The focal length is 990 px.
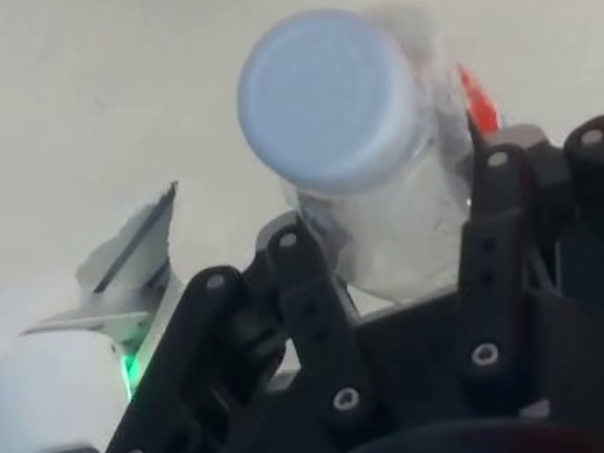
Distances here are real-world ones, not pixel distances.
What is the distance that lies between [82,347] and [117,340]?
41 millimetres

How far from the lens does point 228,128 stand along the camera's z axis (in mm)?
547

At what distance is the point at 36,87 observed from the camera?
459 mm

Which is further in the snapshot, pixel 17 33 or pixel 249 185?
pixel 249 185

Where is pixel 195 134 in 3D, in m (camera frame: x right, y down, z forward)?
(-0.058, -0.050, 0.544)

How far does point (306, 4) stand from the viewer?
0.47 metres

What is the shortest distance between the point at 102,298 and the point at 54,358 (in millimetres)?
54

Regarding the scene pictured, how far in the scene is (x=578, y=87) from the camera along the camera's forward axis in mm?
642

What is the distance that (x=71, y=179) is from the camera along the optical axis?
54.5cm

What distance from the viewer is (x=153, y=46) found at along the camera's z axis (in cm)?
45.9

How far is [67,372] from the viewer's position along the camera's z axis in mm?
698

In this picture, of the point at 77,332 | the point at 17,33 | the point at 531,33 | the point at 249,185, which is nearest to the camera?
the point at 17,33

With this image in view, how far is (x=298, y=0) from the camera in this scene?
461 mm

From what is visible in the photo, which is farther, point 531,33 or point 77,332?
point 77,332

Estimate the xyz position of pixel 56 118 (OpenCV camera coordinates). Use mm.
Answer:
(-119, -52, 486)

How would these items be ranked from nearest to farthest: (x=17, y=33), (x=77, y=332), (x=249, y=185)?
(x=17, y=33) < (x=249, y=185) < (x=77, y=332)

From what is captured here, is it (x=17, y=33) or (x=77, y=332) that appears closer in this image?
(x=17, y=33)

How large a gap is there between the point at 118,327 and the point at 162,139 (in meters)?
0.24

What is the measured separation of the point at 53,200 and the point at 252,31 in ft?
0.54

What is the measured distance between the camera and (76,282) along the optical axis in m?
0.65

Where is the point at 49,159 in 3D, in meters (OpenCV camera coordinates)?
(-0.131, -0.035, 0.519)

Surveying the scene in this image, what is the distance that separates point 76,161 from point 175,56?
0.10 m

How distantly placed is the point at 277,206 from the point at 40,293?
165 mm
